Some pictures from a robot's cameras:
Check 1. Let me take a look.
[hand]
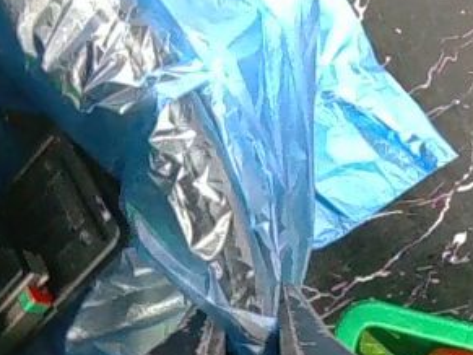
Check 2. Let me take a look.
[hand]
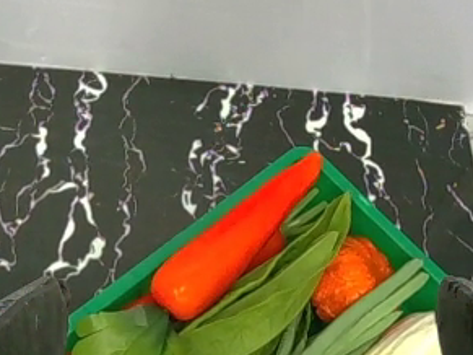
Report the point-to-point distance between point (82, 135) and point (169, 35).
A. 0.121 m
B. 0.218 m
A
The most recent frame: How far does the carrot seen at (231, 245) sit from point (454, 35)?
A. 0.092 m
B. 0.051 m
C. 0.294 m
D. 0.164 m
C
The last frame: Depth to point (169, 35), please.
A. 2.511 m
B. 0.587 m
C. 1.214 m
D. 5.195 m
B
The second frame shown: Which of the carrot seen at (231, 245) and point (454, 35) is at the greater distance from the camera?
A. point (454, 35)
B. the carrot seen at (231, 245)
A
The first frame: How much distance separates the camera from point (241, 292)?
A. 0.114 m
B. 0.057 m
A
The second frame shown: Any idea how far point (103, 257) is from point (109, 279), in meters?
0.020 m
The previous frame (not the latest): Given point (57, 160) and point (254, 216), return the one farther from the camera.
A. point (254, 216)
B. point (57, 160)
B
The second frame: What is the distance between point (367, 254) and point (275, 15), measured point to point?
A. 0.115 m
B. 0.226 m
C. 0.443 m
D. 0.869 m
B
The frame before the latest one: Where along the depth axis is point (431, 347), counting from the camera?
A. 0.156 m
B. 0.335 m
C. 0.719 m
B
